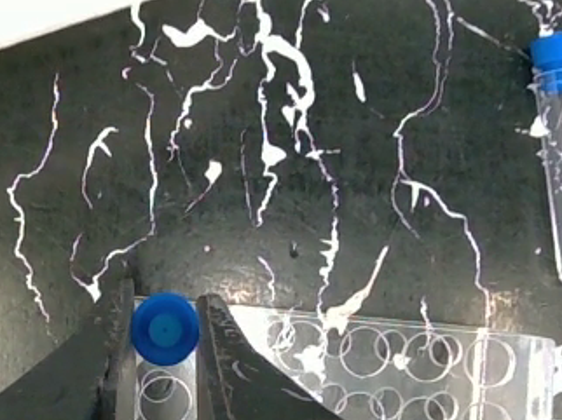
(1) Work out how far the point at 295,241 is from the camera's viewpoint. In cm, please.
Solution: Close to 23.3 cm.
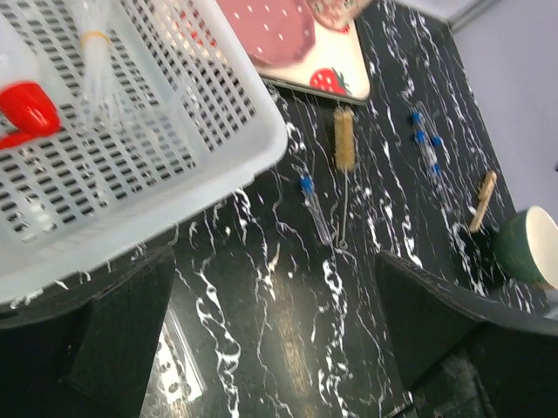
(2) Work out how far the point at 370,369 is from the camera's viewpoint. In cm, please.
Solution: Close to 41.9 cm.
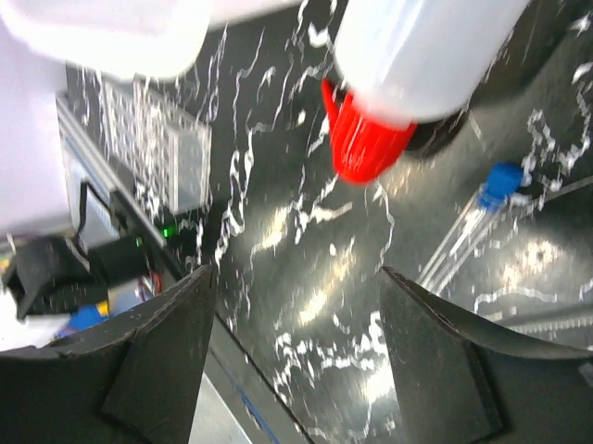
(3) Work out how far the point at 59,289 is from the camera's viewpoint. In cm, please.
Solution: Close to 38.0 cm.
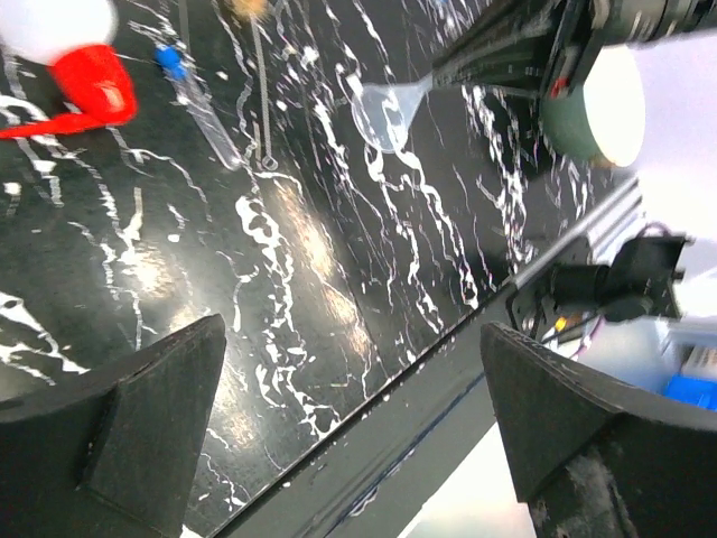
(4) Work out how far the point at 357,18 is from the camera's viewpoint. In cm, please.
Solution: Close to 39.1 cm.
